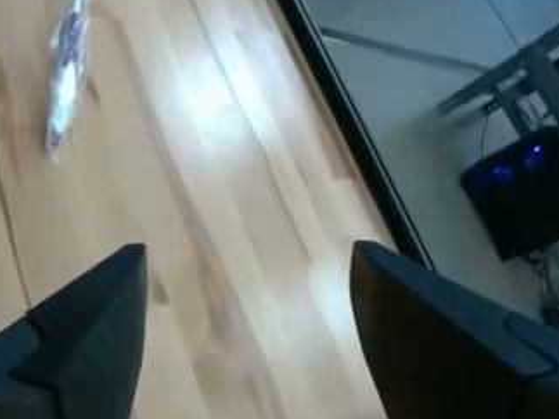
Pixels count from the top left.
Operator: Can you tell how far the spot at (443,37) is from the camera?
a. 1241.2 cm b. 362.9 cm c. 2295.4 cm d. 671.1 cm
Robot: b.
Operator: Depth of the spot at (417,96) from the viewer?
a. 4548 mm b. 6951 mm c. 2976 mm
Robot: c.
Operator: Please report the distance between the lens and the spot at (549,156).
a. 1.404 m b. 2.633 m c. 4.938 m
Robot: b.
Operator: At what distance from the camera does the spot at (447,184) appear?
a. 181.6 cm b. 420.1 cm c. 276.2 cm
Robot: c.
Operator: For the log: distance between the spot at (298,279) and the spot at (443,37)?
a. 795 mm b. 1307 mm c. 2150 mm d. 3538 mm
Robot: d.
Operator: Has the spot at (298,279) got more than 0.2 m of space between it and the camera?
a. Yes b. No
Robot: a.
